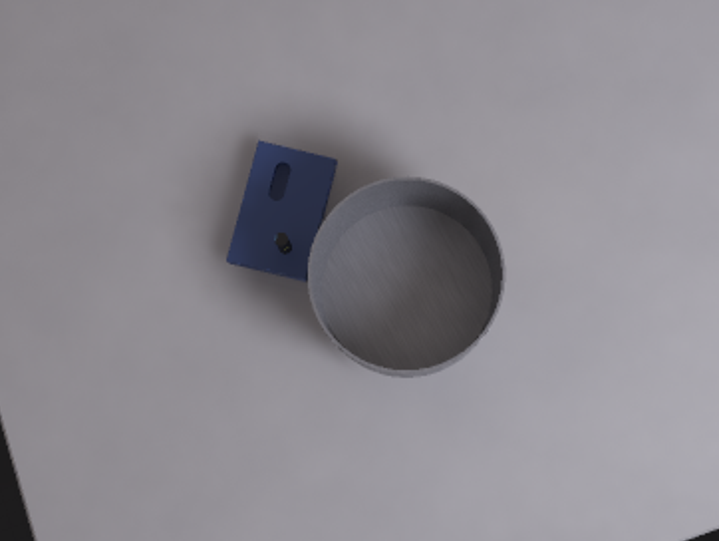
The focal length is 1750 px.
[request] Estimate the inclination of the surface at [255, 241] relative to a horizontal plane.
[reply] 0 degrees
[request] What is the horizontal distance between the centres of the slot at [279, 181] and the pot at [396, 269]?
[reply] 11 centimetres
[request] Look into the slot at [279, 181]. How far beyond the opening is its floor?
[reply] 1 centimetre
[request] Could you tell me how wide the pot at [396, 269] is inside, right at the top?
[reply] 12 centimetres
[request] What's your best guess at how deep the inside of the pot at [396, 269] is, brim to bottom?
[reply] 8 centimetres
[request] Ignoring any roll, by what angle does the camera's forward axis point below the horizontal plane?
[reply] 82 degrees
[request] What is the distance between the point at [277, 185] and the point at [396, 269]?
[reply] 10 centimetres
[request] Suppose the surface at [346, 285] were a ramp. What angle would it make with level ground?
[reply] 0 degrees
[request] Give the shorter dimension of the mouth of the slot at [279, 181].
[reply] 1 centimetre
